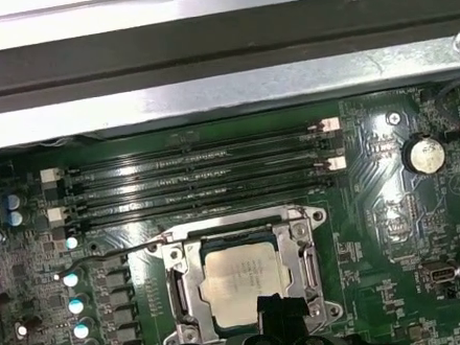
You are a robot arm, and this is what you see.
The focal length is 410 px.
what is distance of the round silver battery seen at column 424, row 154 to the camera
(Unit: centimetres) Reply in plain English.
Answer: Close to 23.5 cm.
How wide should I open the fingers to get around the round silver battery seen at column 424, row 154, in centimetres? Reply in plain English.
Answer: 2.5 cm, roughly.
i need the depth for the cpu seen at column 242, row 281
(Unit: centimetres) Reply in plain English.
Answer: It's roughly 22.9 cm from the lens.
